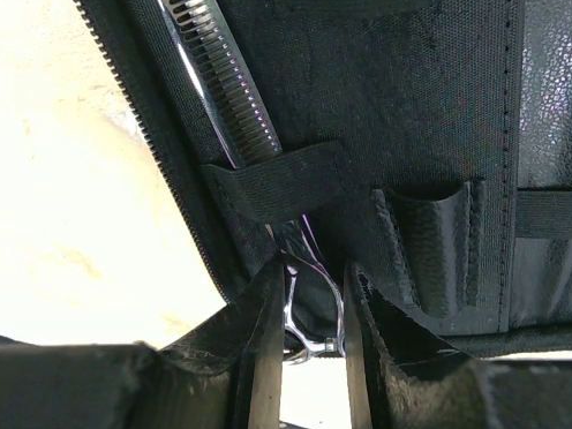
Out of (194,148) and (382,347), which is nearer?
(382,347)

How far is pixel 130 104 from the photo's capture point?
0.113 meters

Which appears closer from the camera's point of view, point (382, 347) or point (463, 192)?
point (382, 347)

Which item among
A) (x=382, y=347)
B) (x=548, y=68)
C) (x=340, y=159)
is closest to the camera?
(x=382, y=347)

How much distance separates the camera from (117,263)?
17.3 centimetres

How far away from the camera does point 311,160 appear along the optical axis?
0.122 m

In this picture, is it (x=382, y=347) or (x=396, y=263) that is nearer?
(x=382, y=347)

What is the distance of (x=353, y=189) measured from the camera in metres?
0.129

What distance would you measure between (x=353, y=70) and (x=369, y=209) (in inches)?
1.63

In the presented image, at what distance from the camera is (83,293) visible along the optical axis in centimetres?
18.8

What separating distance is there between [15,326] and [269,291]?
154 mm

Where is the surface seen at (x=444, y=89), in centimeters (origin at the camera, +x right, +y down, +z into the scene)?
(3.8, -3.0, 10.6)

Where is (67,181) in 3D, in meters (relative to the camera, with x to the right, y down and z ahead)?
(-0.070, -0.010, 0.150)

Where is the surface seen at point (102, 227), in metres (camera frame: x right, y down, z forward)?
(-0.063, 0.005, 0.161)

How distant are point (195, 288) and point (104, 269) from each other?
0.035 metres

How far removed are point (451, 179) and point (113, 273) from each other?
0.128 m

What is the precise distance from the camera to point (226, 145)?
121 mm

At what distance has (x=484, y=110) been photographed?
0.355 ft

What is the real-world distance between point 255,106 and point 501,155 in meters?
0.065

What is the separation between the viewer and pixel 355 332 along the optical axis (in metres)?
0.108

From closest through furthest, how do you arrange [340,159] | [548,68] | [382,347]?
[382,347]
[548,68]
[340,159]

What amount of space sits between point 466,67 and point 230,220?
78 millimetres

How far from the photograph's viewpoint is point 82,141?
0.456 ft
